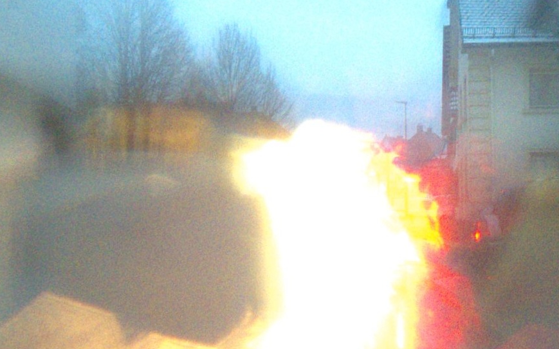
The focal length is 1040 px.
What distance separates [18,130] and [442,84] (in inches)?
840

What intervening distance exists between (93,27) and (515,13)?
548 inches

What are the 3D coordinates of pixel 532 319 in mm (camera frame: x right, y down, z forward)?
(3553, 1938, 14278)

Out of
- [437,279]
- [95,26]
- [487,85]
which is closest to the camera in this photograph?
[437,279]

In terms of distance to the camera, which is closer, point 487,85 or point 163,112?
point 163,112

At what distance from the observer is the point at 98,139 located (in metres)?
30.1

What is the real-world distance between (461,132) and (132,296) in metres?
15.4

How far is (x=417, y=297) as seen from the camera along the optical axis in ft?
68.9

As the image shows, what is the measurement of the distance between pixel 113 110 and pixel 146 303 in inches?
208

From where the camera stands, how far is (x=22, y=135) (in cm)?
2463

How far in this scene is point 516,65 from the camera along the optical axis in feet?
110

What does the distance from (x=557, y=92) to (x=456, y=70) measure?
7.63 metres

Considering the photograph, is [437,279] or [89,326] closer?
[437,279]

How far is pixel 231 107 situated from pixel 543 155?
34.0m

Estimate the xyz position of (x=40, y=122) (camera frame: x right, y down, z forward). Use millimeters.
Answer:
(-6568, -1366, 29923)

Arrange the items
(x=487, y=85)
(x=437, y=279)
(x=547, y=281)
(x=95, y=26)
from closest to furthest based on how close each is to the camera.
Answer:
(x=547, y=281)
(x=437, y=279)
(x=95, y=26)
(x=487, y=85)

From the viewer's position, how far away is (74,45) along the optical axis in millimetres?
26216

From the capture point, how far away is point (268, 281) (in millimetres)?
43057

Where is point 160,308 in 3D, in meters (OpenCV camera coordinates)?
(-3.34, 3.64, 30.07)

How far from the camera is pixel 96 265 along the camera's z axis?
29977mm

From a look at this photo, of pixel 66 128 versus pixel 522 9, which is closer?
pixel 66 128

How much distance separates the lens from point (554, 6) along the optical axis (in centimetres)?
3404

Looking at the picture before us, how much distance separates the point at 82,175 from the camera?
3013 centimetres
